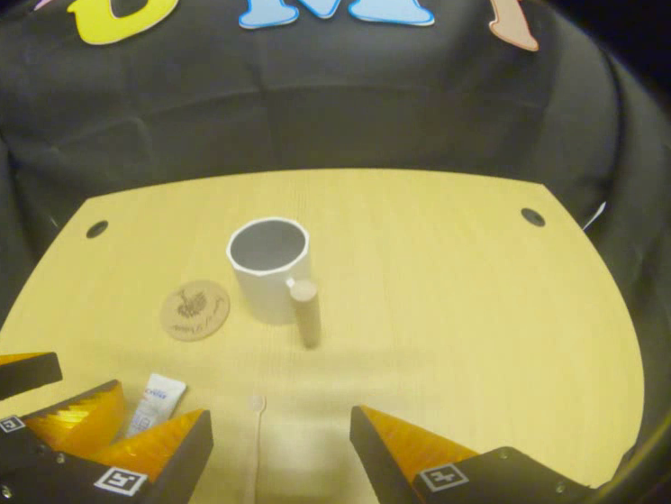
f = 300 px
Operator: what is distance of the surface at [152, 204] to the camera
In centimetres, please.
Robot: 50.6 centimetres.
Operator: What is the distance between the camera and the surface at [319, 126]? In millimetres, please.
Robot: 524 millimetres.
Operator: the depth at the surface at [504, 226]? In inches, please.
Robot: 17.7 inches.
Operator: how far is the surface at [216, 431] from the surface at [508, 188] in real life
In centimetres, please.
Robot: 69.3 centimetres.
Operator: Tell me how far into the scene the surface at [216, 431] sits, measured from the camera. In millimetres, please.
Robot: 217 millimetres.
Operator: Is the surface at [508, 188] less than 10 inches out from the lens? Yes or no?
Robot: No.
